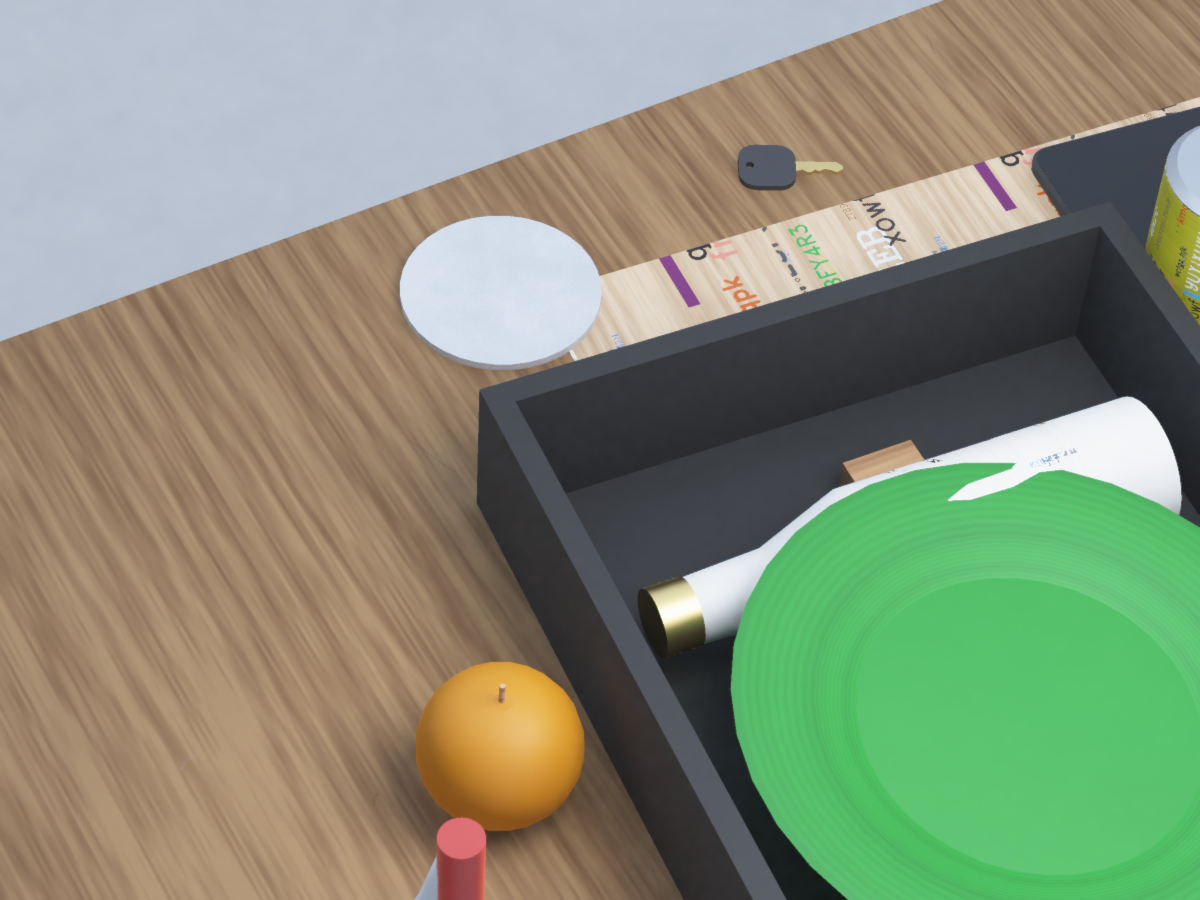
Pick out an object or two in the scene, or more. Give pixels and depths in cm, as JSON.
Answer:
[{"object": "coaster", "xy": [500, 293], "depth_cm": 152.7}]

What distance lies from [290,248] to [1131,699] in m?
0.451

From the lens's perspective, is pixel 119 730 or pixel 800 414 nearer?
pixel 119 730

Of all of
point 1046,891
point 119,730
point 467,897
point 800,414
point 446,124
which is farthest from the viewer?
point 446,124

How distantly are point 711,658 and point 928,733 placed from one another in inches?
4.58

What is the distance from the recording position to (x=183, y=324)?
1513mm

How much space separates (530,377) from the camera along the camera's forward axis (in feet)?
4.597

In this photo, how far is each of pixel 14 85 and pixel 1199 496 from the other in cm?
147.4

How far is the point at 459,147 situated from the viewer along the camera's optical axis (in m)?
2.676

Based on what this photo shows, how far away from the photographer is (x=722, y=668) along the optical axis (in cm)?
139.9

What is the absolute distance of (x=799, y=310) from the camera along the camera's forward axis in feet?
4.698

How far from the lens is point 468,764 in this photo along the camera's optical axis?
1.305m

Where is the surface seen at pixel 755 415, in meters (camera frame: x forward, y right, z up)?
(1.470, 0.068, 0.015)

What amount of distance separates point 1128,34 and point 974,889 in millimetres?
549

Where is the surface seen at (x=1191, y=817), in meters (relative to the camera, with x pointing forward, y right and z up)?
(1.312, 0.231, -0.143)

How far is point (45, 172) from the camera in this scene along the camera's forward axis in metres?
2.639

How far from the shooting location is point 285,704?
1382mm

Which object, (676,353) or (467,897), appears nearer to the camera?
(467,897)
